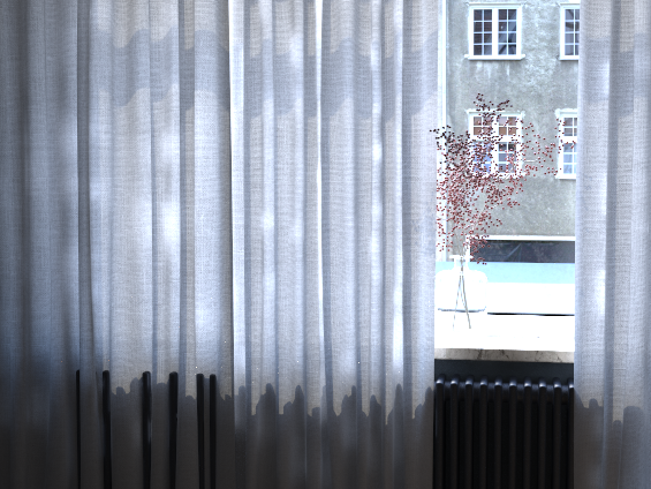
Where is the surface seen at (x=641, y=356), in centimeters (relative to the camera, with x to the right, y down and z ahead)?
(96, 34, 309)

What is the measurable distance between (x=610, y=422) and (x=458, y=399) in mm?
472

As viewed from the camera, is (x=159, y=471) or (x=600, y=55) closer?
(x=600, y=55)

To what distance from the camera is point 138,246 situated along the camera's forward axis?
3.39 metres

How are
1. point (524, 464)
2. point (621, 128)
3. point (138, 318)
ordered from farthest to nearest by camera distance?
point (138, 318), point (524, 464), point (621, 128)

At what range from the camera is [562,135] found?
3457 mm

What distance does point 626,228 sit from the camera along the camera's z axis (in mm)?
3023

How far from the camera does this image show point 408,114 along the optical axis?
10.2 ft

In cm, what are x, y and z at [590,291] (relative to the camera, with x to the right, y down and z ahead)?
(81, 14, 309)

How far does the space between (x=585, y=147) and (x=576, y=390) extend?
0.75m

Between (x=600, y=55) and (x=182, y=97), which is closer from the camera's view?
(x=600, y=55)

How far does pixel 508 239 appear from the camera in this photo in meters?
3.52

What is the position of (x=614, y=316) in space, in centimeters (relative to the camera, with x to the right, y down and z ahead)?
(87, 22, 305)

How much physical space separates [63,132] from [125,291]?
0.56 meters

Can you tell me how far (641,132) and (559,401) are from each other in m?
0.87

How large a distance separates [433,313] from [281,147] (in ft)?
2.32

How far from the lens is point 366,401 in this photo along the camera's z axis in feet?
10.5

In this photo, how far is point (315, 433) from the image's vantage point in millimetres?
3253

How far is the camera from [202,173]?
333cm

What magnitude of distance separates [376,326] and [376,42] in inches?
35.0

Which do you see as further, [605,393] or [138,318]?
[138,318]

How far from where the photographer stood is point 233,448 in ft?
10.9

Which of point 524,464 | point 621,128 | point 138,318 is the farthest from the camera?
point 138,318
